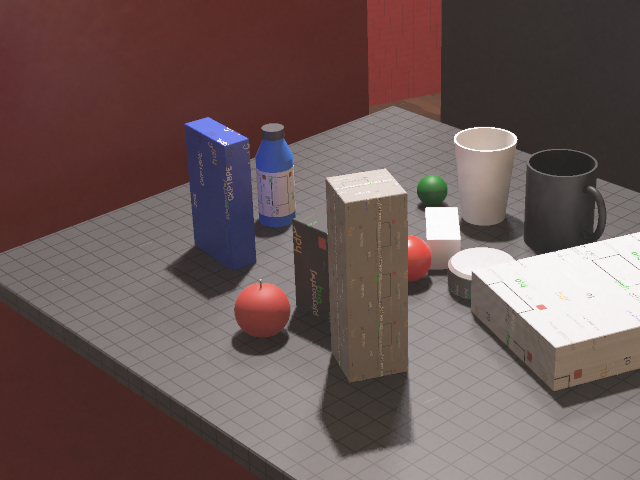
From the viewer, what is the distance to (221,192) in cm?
168.5

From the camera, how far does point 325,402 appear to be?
144.9 centimetres

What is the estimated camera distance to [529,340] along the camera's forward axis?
148.2cm

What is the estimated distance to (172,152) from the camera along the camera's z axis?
2028 millimetres

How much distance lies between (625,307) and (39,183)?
33.16 inches

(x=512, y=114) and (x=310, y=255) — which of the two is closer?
(x=310, y=255)

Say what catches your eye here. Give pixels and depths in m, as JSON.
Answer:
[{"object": "ball", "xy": [432, 190], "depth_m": 1.848}]

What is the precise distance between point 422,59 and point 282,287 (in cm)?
285.4

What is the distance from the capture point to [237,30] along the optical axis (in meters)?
2.037

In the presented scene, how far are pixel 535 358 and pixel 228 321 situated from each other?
37.2 cm

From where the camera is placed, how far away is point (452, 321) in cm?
159.2

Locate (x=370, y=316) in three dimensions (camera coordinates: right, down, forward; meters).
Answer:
(0.054, 0.082, 1.451)

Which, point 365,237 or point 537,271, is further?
point 537,271

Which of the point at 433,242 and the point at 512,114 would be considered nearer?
the point at 433,242

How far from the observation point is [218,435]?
1.415 meters

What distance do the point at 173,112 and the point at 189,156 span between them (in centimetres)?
29.3

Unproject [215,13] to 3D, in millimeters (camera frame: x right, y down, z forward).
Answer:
(-155, -336, 1998)

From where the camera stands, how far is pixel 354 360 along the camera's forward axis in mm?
1470
